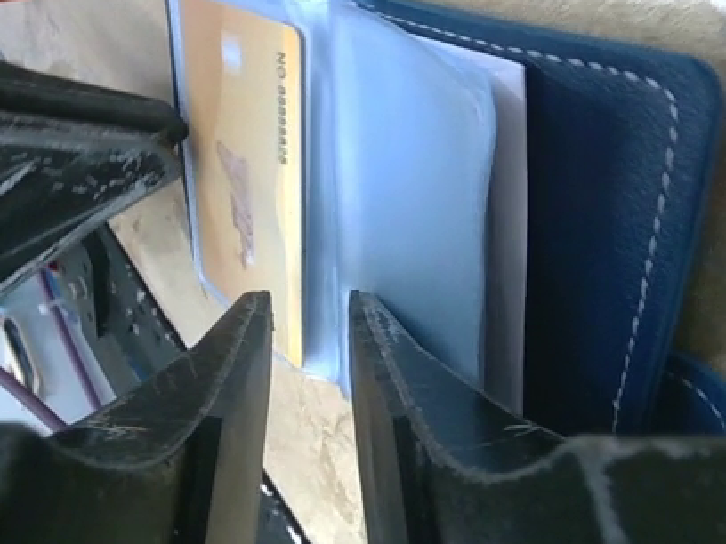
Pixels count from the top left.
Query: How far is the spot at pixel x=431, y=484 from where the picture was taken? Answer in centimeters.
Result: 6.8 cm.
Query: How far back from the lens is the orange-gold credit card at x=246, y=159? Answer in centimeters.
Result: 16.4 cm.
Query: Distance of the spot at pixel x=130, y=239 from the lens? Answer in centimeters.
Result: 31.5 cm.
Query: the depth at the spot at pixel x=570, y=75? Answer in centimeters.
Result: 9.6 cm.
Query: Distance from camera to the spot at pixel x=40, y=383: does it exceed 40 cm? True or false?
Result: True.
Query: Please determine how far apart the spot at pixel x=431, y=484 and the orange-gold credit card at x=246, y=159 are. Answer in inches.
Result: 4.4 in.
